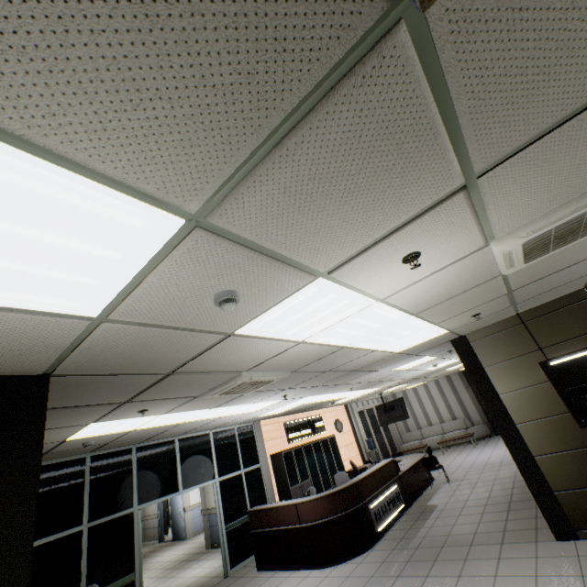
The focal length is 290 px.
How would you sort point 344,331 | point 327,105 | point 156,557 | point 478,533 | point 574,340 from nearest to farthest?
point 327,105, point 344,331, point 574,340, point 478,533, point 156,557

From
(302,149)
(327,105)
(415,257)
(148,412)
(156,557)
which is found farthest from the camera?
(156,557)

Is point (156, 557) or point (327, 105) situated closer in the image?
point (327, 105)

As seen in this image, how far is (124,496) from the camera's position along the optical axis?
6320 mm

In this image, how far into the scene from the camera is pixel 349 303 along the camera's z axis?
2.63 metres

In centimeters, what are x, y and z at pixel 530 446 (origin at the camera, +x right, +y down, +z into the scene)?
(394, 254, 488)

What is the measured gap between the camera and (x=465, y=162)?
143 centimetres

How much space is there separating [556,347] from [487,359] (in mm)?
1020

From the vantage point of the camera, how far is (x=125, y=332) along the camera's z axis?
1986 mm

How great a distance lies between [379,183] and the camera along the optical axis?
1380 millimetres

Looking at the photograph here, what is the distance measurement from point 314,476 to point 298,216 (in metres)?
10.8

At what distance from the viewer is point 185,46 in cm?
75

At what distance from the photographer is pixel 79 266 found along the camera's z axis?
4.35 feet

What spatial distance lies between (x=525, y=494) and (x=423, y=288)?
276 inches

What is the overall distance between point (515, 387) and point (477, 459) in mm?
7851

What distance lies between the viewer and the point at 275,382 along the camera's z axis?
16.0 ft

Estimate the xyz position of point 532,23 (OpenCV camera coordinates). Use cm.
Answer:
(75, -85, 93)

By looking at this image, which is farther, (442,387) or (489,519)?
(442,387)

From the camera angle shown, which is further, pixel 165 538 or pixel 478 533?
pixel 165 538

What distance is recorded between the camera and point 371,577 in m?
5.05

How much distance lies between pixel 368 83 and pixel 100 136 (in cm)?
85

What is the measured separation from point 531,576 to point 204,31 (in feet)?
20.9

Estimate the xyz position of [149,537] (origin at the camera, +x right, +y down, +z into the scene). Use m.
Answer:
(-6.90, 11.75, 14.11)
